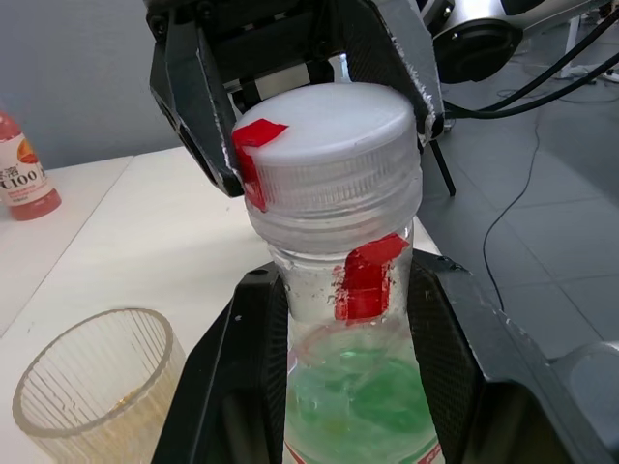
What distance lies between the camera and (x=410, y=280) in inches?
3.42

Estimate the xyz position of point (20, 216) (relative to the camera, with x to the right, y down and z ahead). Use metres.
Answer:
(-0.398, -0.022, 0.519)

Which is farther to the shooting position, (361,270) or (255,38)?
(255,38)

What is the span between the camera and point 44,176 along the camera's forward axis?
0.521 meters

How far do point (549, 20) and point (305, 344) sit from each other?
287 millimetres

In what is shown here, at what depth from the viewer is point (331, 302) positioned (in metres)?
0.081

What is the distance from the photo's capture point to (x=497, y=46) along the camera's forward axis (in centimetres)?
26.2

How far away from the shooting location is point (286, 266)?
7.9cm

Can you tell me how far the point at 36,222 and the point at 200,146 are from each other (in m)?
0.564

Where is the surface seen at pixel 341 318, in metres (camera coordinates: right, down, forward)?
(0.007, 0.019, 0.085)

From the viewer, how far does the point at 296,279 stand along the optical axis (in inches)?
3.16

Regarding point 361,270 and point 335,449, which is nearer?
point 361,270

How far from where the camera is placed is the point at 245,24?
11.9 centimetres

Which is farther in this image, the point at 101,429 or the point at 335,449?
the point at 101,429

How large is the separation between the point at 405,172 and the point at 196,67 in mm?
54

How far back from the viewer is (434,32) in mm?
258

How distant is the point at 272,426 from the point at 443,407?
0.102ft
